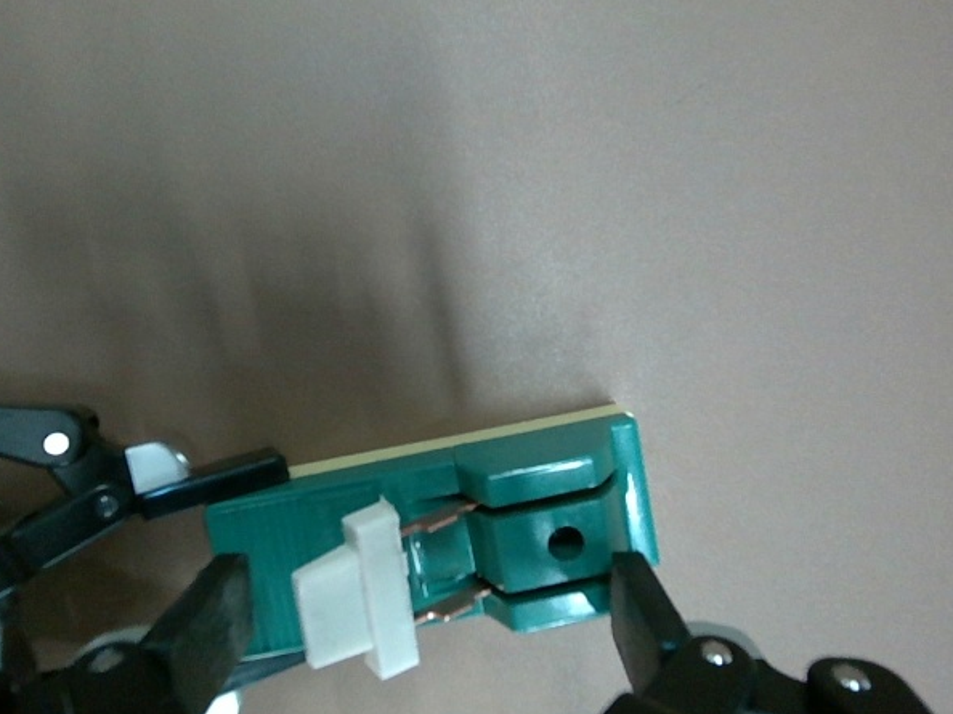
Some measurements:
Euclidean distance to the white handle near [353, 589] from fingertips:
2.9 centimeters
